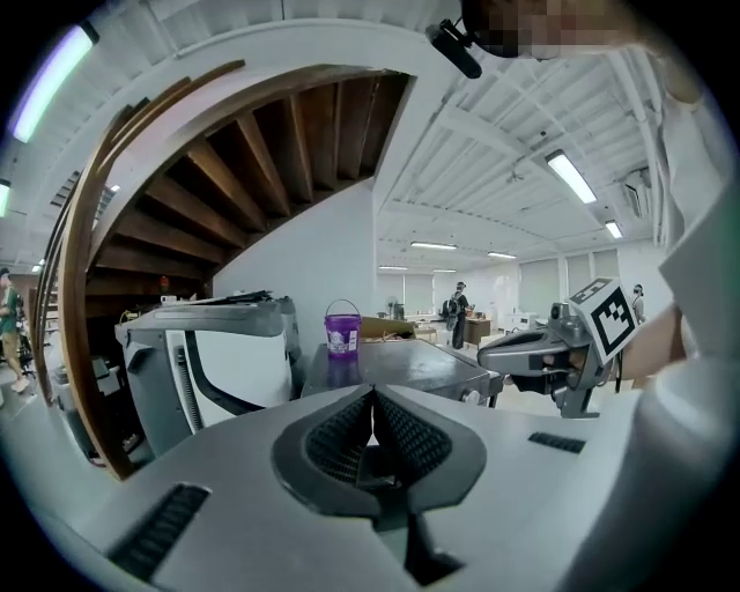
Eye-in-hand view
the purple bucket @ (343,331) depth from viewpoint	705 mm
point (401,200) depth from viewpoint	2518 mm
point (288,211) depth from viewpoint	1541 mm
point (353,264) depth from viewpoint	1849 mm
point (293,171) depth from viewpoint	1142 mm
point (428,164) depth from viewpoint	1680 mm
